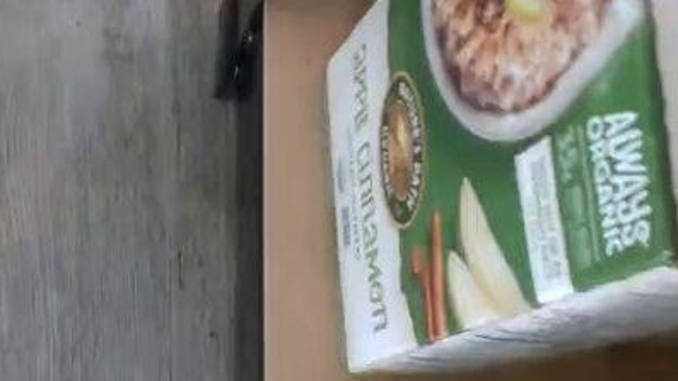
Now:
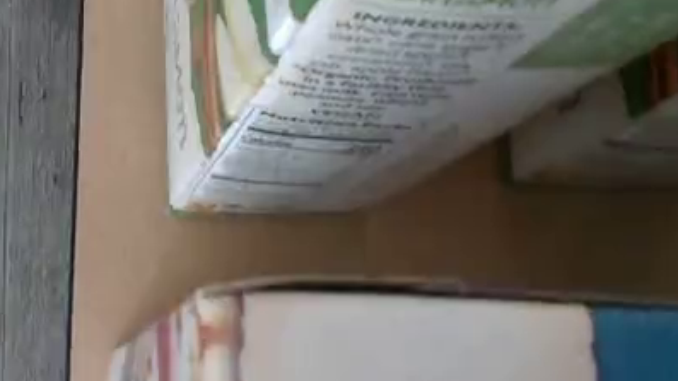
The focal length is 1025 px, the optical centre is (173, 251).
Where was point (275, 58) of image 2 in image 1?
[539, 305]
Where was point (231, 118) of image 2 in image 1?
[465, 329]
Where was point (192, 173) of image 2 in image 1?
[391, 352]
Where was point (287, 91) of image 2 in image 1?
[531, 321]
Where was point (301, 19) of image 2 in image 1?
[580, 291]
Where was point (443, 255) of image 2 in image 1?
out of view
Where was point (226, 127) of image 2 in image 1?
[455, 333]
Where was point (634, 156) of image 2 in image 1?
out of view
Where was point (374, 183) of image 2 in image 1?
[533, 359]
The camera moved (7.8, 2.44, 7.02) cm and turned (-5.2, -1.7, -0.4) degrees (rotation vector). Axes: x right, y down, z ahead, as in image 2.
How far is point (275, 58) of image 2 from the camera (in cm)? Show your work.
Same point in image 1: (539, 305)
Lens distortion: small
Corrected for the turn = (539, 305) rotated by (5.2, 1.7, 0.4) degrees = (573, 215)
Shift in x = 573 - 275 = 298 px
Pixels from centre = 573 - 173 = 400 px
Depth = (focal length * move right - pixels from centre * move ahead) / shift = (1025 * 7.8 - 400 * 7.02) / 298 = (7995 - 2808) / 298 = 5187 / 298 = 17.4 cm
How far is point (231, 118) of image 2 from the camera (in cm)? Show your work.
Same point in image 1: (465, 329)
Lens distortion: small
Corrected for the turn = (465, 329) rotated by (5.2, 1.7, 0.4) degrees = (497, 238)
Shift in x = 497 - 231 = 266 px
Pixels from centre = 497 - 173 = 324 px
Depth = (focal length * move right - pixels from centre * move ahead) / shift = (1025 * 7.8 - 324 * 7.02) / 266 = (7995 - 2274.48) / 266 = 5720.52 / 266 = 21.5 cm
